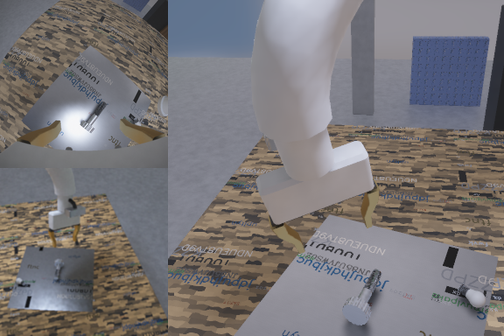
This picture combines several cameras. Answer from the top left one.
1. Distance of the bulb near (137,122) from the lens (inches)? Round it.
Around 11in.
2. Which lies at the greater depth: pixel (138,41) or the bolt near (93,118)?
My answer is pixel (138,41).
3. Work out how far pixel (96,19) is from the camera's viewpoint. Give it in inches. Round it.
Maybe 14in.
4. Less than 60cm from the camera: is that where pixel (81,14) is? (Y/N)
Y
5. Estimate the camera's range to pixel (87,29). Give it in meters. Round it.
I'd say 0.34m.
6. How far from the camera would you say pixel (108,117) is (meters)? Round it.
I'd estimate 0.28m.
